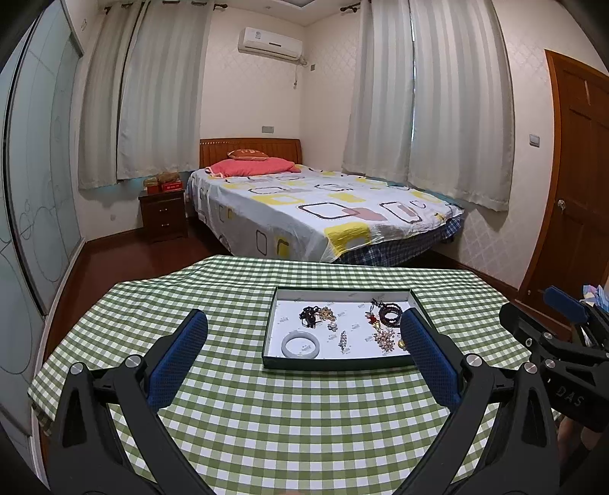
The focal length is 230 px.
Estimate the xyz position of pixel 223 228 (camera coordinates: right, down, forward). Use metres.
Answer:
(-0.544, -0.120, 1.510)

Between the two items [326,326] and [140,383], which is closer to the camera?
[140,383]

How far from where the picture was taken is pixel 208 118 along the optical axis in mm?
2205

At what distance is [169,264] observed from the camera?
1618mm

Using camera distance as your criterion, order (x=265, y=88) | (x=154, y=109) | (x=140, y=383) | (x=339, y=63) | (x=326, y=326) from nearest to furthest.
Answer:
(x=140, y=383), (x=326, y=326), (x=154, y=109), (x=339, y=63), (x=265, y=88)

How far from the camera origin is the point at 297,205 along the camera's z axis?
1.070m

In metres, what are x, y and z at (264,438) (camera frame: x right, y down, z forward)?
(-0.054, 0.260, 0.235)

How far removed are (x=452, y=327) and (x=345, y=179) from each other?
1.853 meters

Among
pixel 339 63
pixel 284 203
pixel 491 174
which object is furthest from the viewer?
pixel 339 63

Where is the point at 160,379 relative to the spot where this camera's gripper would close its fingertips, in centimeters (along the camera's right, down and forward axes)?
(-5.2, 1.4, -6.7)

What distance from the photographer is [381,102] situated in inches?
71.40

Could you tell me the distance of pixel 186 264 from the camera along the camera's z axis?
1645mm

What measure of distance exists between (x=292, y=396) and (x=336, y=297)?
0.270 m

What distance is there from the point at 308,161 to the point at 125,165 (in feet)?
7.328

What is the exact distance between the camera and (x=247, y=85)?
2.311 metres

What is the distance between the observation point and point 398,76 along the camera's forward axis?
5.206 feet

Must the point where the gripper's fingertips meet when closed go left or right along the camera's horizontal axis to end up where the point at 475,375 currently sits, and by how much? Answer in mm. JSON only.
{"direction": "right", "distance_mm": 59}

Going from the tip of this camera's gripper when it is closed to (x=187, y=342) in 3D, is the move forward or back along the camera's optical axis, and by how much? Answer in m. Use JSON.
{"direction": "back", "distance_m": 0.043}

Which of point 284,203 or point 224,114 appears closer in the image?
point 284,203

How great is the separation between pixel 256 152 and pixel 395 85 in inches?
61.03

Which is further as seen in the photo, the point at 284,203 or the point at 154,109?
the point at 154,109

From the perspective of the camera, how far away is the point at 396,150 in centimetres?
185.6

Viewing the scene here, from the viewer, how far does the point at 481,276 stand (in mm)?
1524

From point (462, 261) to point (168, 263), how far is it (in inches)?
94.95

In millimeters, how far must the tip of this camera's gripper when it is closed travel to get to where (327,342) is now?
328

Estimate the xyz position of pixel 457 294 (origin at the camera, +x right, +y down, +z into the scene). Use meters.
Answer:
(0.439, 0.139, 0.563)

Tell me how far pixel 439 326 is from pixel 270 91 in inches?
121.06
